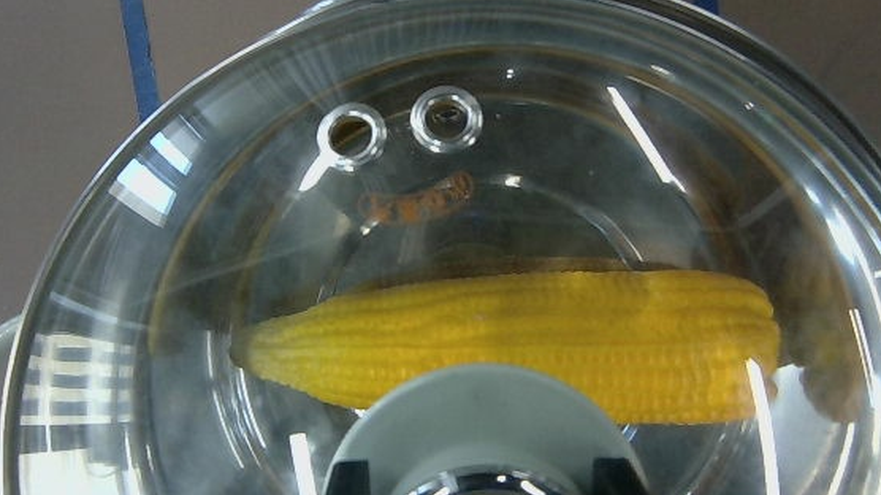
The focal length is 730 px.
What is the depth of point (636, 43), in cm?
18.4
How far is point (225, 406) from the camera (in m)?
0.24
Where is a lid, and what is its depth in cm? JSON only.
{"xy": [525, 118], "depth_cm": 22.9}
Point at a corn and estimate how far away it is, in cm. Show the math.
Location: (655, 346)
Edges: (235, 346), (777, 346)
Size in pixels = 777 - 235 = 542 px
Real size ≈ 17.2 cm
Depth = focal length * real size / size in pixels = 730 * 17.2 / 542 = 23.2 cm
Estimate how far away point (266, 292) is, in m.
0.24
